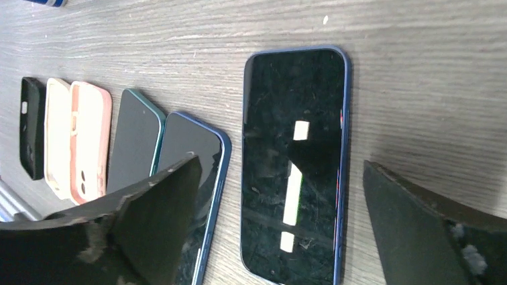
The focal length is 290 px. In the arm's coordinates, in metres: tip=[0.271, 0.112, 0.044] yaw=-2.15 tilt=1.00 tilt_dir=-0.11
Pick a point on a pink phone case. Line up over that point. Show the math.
Pink phone case: pixel (91, 101)
Going straight down, the gripper lands at: (304, 160)
Offset right in the image ≈ -0.279 m
Offset up in the image ≈ 0.045 m
Image right, in the arm's axes = (cos(yaw), sin(yaw)) = (cos(-2.15), sin(-2.15)) = (-0.547, -0.837)
Image up, in the arm's axes = (-sin(yaw), cos(yaw)) = (0.837, -0.547)
Move = offset right × image right + offset up × image up = -0.279 × (-0.547, -0.837) + 0.045 × (0.837, -0.547) = (0.190, 0.209) m
Target = tip + move = (0.271, 0.112) + (0.190, 0.209) = (0.461, 0.321) m
Distance to move = √(0.190² + 0.209²) = 0.282 m
Lined up already (within 0.02 m)? 0.282 ≥ 0.02, so no
